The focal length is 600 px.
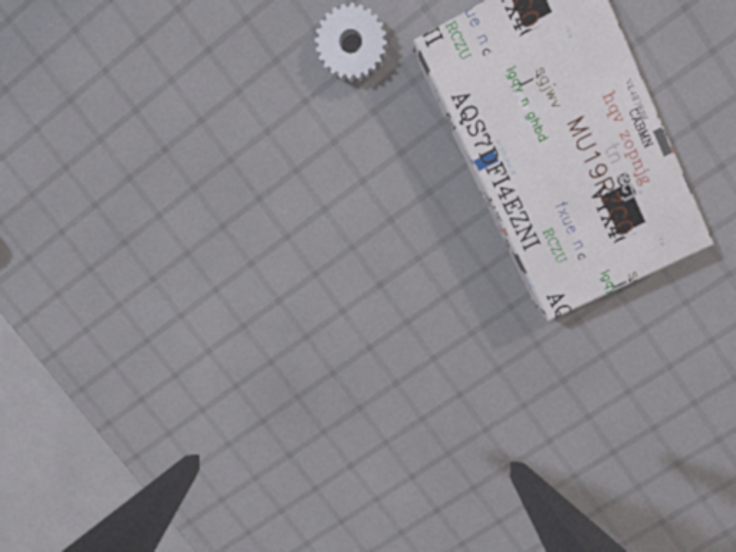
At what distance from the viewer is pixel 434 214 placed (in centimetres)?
24.3

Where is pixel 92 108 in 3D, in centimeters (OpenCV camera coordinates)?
(-11.3, -6.9, 24.5)

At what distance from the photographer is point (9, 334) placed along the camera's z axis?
1041 mm

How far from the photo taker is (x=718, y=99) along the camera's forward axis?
0.751 ft

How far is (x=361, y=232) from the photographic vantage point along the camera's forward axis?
0.25m

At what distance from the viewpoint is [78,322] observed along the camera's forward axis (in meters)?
0.26

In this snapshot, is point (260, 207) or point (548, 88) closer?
point (548, 88)

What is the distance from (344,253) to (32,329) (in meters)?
0.14

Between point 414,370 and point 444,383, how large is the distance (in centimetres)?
1.4

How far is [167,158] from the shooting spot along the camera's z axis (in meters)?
0.25

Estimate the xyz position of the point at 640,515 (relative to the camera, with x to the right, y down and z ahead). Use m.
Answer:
(0.119, 0.104, 0.260)

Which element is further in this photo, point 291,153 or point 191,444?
point 191,444

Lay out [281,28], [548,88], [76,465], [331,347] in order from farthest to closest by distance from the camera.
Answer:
[76,465], [331,347], [281,28], [548,88]

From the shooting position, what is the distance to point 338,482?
0.27 m

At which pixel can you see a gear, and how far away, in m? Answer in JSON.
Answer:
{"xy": [344, 28], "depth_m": 0.225}

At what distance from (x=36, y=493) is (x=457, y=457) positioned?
109.9 centimetres

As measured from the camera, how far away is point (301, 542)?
272mm

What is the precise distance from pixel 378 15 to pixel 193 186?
101mm

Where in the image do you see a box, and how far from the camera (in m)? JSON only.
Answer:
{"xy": [562, 145], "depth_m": 0.216}
